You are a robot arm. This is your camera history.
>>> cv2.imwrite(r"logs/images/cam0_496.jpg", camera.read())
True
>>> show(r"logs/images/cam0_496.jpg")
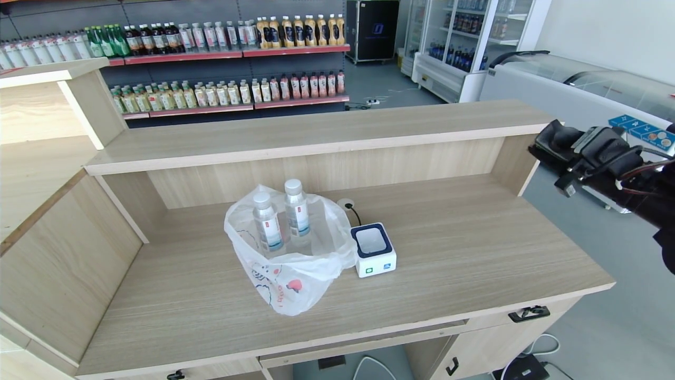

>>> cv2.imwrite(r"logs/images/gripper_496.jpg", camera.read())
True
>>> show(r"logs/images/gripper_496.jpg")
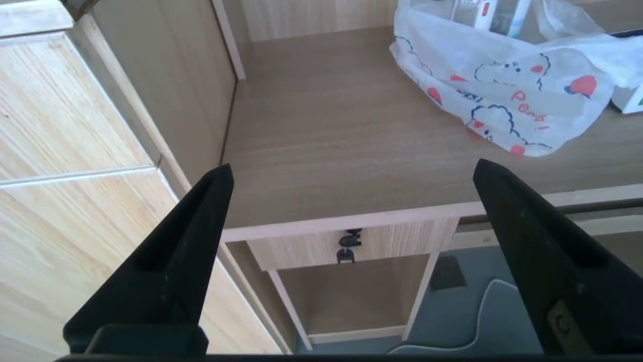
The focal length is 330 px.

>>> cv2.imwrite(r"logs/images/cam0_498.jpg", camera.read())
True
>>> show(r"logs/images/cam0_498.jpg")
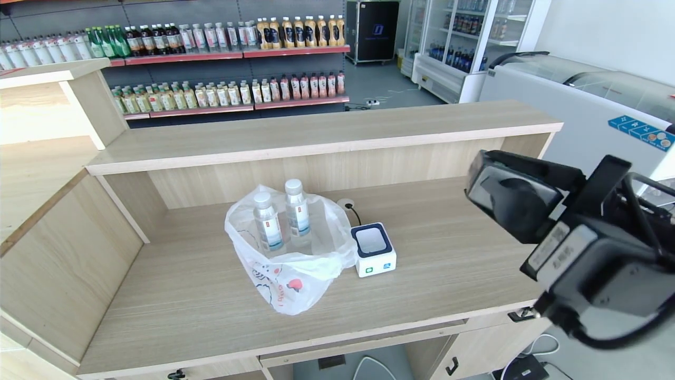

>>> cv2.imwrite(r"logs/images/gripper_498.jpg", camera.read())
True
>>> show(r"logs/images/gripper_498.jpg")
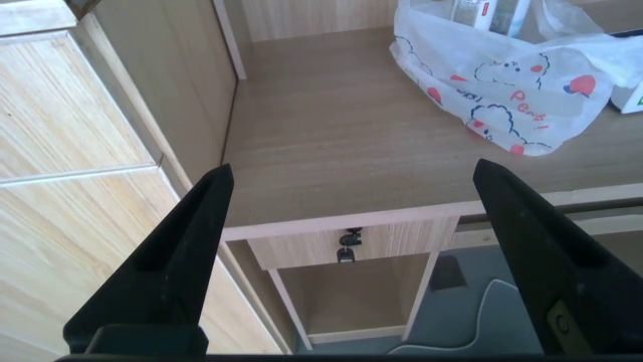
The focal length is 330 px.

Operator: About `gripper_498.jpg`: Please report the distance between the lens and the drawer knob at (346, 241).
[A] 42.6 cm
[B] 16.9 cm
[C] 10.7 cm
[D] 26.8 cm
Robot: A
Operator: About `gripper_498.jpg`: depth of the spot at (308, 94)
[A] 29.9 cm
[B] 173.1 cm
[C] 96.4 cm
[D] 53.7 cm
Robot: D
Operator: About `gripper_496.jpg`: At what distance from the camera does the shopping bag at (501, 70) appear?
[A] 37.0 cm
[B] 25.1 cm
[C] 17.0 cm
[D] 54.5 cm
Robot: A
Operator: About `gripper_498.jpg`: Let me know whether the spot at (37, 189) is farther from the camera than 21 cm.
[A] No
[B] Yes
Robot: B
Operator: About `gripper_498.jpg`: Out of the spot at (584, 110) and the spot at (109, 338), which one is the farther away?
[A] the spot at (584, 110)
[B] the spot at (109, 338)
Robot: A
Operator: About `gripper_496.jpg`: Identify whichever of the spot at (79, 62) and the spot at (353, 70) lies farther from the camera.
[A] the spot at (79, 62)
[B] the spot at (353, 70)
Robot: B
